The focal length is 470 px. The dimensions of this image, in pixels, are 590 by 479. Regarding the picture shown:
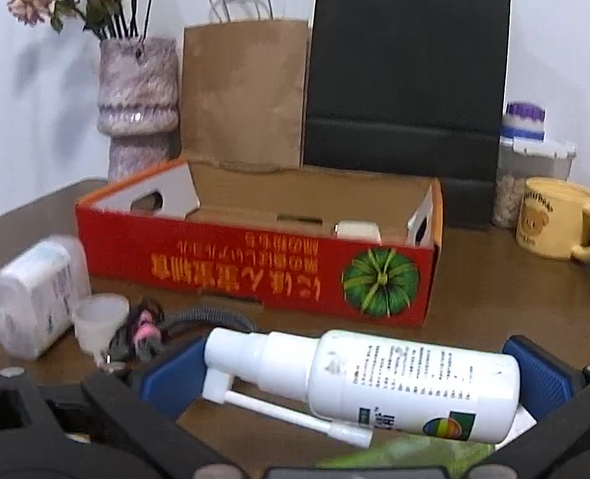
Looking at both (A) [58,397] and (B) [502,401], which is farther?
(B) [502,401]

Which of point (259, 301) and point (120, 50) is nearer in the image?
point (259, 301)

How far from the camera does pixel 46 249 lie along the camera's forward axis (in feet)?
1.053

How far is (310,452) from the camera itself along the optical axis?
0.234 meters

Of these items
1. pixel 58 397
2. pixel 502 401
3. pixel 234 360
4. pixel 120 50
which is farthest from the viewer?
pixel 120 50

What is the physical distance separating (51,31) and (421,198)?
30.30 inches

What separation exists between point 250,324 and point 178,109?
1.581 ft

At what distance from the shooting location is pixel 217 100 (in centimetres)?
67.0

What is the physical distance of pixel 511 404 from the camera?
10.4cm

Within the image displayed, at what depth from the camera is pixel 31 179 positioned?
888mm

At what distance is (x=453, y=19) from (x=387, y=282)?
1.209 feet

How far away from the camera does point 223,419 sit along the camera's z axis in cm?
25.8

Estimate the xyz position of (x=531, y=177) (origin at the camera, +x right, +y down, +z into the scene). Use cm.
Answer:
(30.7, -8.2, 55.2)

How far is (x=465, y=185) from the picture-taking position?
0.569 meters

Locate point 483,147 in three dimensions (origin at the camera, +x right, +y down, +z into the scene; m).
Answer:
(0.236, -0.116, 0.548)

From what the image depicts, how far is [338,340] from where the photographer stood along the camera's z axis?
0.124 meters

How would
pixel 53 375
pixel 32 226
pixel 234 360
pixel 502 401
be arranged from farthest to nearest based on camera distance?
1. pixel 32 226
2. pixel 53 375
3. pixel 234 360
4. pixel 502 401

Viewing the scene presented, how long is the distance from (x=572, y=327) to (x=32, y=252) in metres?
0.441

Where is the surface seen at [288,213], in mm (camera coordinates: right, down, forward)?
(-9, -33, 594)

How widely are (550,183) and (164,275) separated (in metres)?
0.471

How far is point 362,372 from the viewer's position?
0.116 m

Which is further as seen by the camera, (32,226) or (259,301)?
(32,226)

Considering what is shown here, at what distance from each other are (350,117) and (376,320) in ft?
1.025
